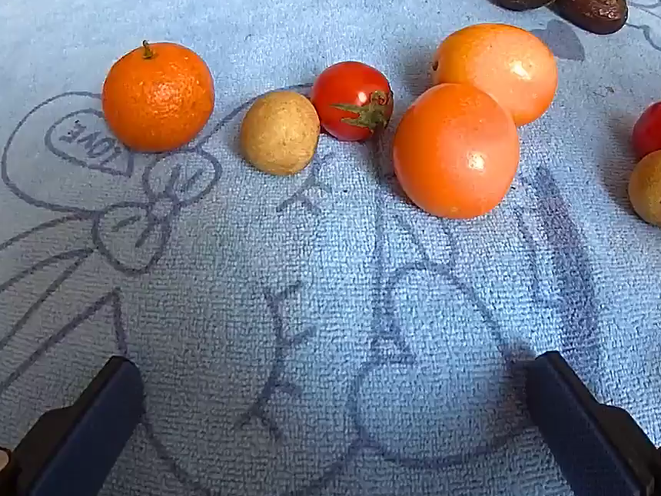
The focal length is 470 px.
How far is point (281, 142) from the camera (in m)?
0.137
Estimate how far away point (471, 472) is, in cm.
9.4
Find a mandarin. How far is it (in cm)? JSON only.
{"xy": [161, 90], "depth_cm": 13.8}
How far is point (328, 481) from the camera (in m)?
0.094
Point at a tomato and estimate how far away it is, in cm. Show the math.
Pixel: (353, 97)
Endpoints: (338, 63), (368, 137)
Size in the image = sqrt((368 - 338)^2 + (137 - 63)^2) = 80 px
Real size: about 2.6 cm
Distance from the camera = focal length * real size / size in the image = 470 * 2.6 / 80 = 15.3 cm
